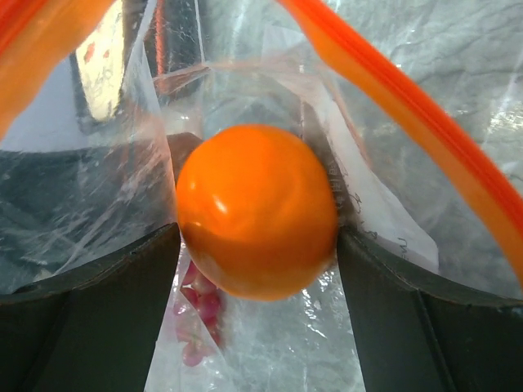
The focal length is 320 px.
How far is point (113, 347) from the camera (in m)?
0.089
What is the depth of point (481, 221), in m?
0.107
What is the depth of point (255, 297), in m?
0.140
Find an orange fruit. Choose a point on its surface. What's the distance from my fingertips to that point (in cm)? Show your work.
Where the fingertips would meet: at (256, 234), depth ≈ 14.9 cm
Orange fruit: at (258, 220), depth ≈ 12.5 cm
Ahead = object depth - fingertip depth = 12.5 - 14.9 = -2.4 cm
Right of the fingertips ≈ 0.2 cm
Down from the fingertips ≈ -0.8 cm
Total distance = √(ahead² + right² + down²) = √((-2.4)² + 0.2² + (-0.8)²) = 2.5 cm
